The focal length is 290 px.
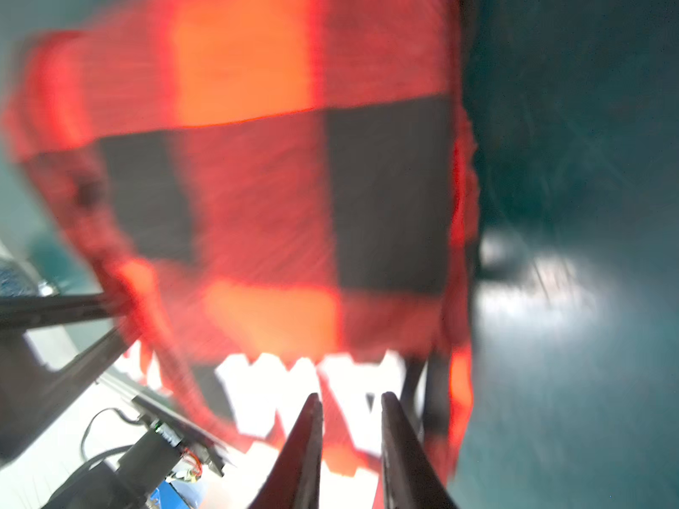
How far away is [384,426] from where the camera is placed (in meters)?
0.079

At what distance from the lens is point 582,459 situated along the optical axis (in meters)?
0.119

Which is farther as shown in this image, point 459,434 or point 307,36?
point 459,434

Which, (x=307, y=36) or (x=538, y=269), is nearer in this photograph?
(x=307, y=36)

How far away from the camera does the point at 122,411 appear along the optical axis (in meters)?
0.545

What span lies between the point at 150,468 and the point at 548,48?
1.814 ft

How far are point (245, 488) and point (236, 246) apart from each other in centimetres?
45.0

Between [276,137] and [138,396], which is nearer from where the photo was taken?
[276,137]

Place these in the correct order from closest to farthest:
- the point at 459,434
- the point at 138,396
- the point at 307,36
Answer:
the point at 307,36 → the point at 459,434 → the point at 138,396

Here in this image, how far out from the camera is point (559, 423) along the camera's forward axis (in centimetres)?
11.7

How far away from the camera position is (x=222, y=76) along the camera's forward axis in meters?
0.070

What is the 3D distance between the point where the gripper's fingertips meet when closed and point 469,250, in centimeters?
6.8

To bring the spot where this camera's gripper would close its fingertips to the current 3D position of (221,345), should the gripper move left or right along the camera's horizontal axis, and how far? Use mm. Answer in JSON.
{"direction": "left", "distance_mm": 53}

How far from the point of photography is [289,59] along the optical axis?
0.208 feet

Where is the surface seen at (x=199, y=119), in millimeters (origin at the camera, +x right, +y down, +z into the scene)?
(-37, -34, 76)

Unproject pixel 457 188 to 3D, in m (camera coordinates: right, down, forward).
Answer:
(0.037, -0.020, 0.089)

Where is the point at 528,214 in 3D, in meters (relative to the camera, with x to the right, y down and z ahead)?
(0.059, -0.012, 0.089)

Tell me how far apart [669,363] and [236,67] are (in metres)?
0.149

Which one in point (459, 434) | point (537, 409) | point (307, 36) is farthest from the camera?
point (459, 434)

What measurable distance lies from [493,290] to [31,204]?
1.541 ft

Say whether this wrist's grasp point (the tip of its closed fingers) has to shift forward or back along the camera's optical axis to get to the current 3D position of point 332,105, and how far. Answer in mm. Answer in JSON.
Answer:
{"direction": "back", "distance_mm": 29}

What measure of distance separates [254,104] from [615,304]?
119 mm

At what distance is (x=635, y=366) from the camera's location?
0.306 feet

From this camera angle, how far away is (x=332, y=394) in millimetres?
119

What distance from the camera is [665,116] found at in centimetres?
6.6

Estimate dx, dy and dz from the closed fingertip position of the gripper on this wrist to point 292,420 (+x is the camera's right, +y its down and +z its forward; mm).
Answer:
(-23, 27, 45)

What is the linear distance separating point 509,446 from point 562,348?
0.062m
